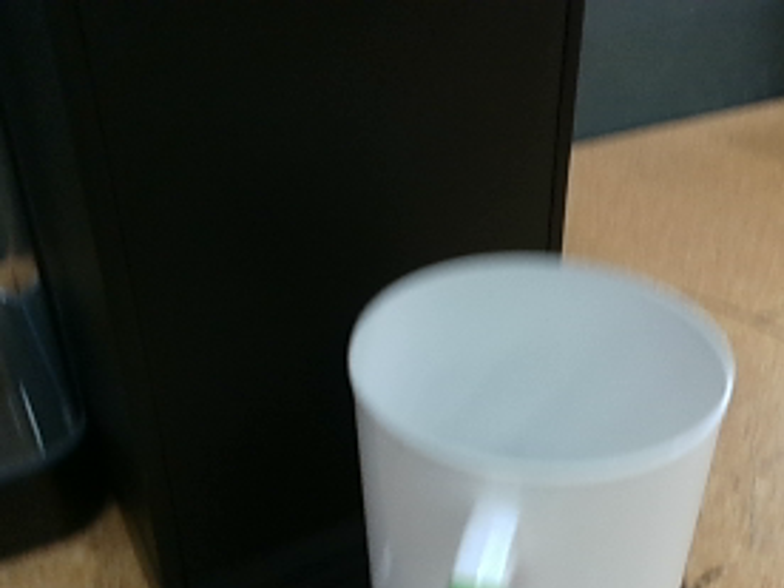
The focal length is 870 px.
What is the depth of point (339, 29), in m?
0.178
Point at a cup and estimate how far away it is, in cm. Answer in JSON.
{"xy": [538, 427], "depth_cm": 20.7}
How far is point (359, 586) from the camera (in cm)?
22.6
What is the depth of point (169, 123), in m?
0.169
